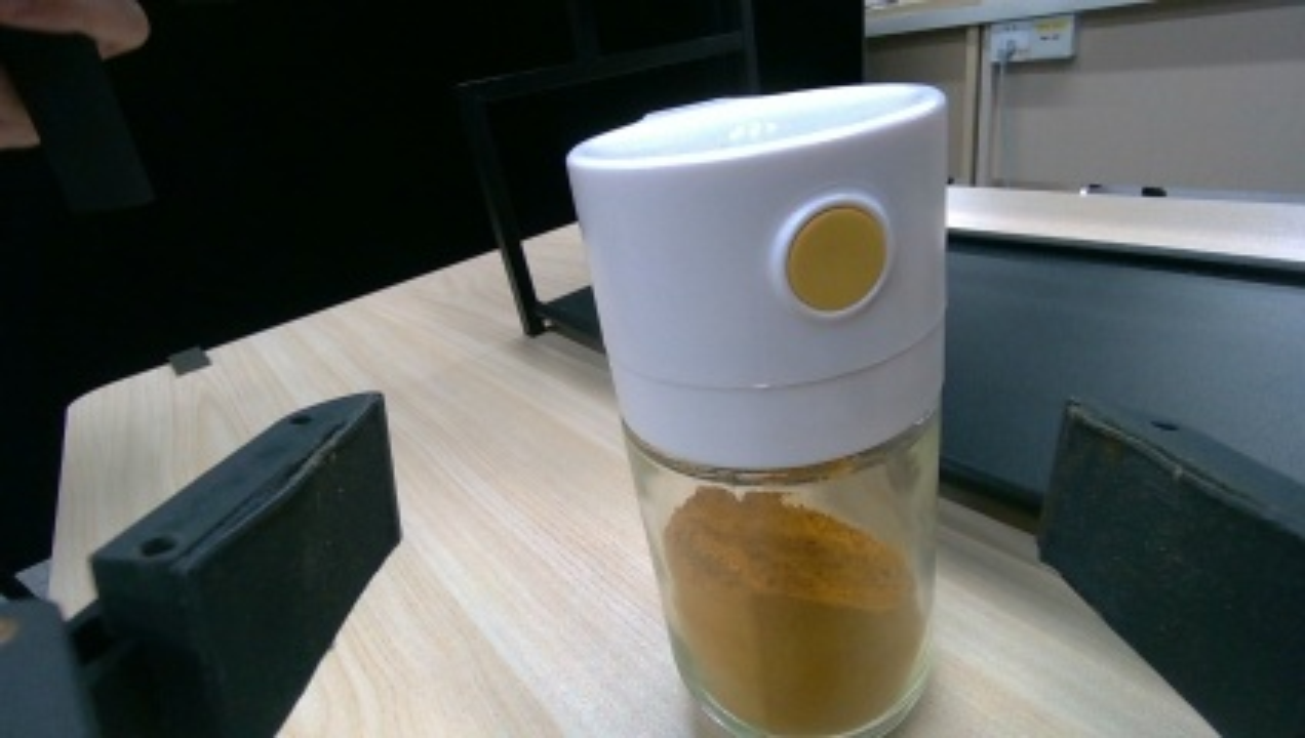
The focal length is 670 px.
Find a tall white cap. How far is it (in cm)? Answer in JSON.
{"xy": [761, 269], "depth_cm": 9.2}
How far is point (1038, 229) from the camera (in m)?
0.425
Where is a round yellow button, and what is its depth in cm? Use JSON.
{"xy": [835, 259], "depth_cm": 9.2}
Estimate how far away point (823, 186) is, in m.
0.088
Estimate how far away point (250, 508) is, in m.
0.064
